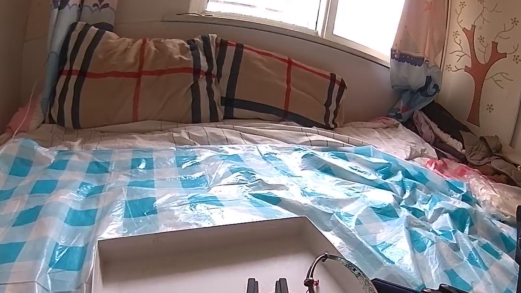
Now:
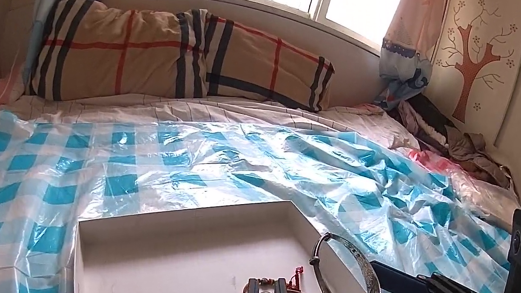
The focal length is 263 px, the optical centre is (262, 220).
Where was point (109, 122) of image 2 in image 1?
[128, 148]
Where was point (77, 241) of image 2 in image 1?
[96, 259]
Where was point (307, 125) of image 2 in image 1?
[323, 142]
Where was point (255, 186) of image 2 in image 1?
[271, 205]
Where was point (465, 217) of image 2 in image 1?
[485, 221]
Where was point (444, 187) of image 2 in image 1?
[462, 193]
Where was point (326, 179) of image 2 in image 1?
[343, 194]
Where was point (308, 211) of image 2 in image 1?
[324, 226]
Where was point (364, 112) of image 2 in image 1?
[379, 125]
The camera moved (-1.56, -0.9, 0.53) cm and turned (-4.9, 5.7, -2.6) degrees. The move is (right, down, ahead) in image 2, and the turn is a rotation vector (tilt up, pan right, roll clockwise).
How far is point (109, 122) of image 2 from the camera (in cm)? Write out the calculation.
Match in image 1: (128, 148)
Lens distortion: too large to triangulate
Depth ≈ 56.4 cm
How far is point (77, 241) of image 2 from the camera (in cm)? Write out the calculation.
Match in image 1: (96, 259)
Lens distortion: too large to triangulate
Depth ≈ 22.4 cm
